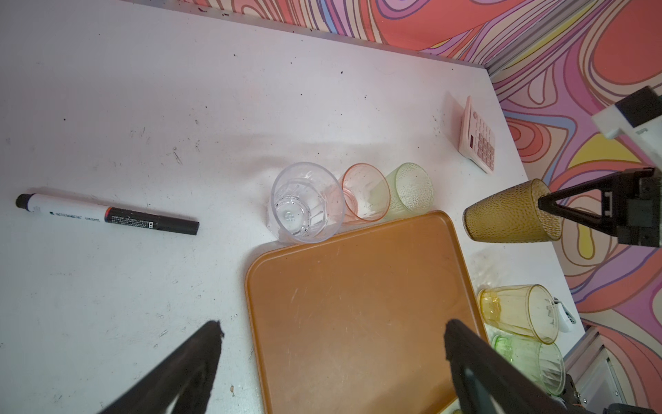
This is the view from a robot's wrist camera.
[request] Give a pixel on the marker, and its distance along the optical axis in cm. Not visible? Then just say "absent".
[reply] (107,214), 23cm
